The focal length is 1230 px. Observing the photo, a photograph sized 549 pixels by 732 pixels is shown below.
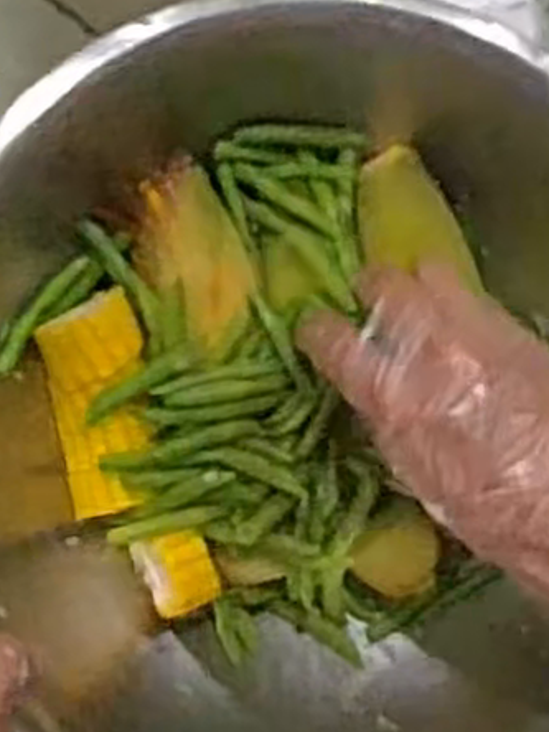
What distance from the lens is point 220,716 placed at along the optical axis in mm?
609

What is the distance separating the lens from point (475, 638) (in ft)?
2.007

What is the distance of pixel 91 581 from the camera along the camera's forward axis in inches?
23.63

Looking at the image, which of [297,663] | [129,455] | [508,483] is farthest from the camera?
[297,663]

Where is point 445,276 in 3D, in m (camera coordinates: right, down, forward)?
(0.073, -0.037, 0.525)

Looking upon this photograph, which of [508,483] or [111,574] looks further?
[111,574]

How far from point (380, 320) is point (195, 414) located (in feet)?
0.341

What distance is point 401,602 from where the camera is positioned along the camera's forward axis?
2.051 ft

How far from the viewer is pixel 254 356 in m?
0.575

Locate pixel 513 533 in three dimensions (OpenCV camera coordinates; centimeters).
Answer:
(9.3, 6.5, 47.3)

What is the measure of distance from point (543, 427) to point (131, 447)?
0.631 ft

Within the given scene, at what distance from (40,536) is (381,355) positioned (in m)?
0.198

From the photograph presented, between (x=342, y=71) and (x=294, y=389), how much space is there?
0.157m

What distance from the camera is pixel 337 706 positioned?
2.017ft

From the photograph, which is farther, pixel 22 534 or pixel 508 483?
pixel 22 534

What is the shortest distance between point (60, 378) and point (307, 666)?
195 mm

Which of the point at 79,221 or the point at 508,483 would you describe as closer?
the point at 508,483

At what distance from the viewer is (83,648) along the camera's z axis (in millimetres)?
596

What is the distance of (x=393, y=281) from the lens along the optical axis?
0.522 m

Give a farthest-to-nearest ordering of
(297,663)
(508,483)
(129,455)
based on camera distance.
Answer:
(297,663) > (129,455) > (508,483)

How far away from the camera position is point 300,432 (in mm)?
578

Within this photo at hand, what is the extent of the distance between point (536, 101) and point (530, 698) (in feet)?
0.932

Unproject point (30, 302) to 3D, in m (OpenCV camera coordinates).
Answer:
(-0.111, -0.028, 0.568)
